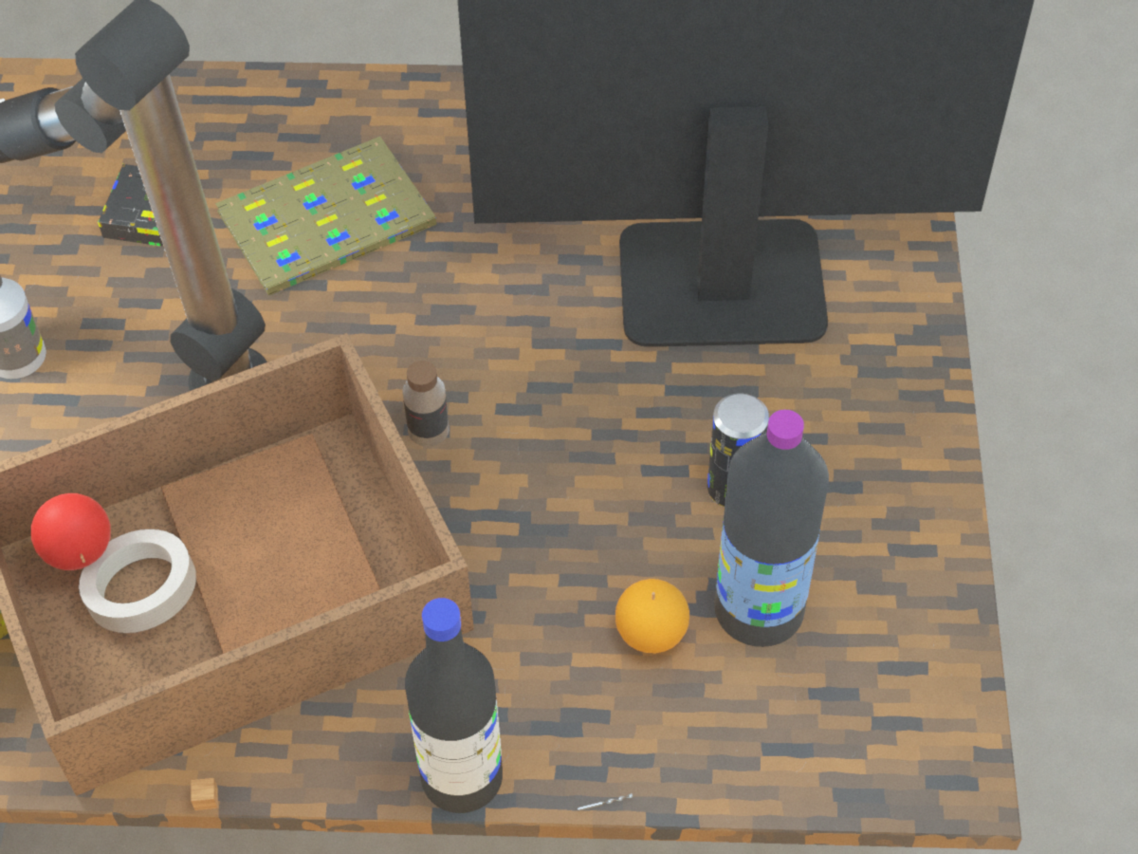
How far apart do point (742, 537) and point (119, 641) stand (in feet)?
2.022

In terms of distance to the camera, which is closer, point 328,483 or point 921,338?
point 328,483

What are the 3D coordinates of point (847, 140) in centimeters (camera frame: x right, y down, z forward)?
(27.8, -28.5, 192.1)

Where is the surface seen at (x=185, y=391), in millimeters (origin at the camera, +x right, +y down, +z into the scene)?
(-405, -38, 2033)

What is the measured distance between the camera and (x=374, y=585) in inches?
73.51

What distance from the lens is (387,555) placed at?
6.270 ft

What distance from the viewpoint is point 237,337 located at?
6.296 feet

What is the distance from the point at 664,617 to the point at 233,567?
0.426 metres

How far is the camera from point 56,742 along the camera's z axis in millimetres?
1685

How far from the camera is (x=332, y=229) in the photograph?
214.2 cm

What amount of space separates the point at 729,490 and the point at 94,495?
25.95 inches

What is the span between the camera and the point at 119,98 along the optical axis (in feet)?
5.350

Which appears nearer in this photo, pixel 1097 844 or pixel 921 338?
pixel 921 338

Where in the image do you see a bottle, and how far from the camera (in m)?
(425, 404), 1.931 m

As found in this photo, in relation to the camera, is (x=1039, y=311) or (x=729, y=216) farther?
(x=1039, y=311)

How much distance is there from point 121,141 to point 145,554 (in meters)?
0.583

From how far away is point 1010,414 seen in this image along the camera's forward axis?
315.4 centimetres

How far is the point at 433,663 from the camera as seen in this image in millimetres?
1573
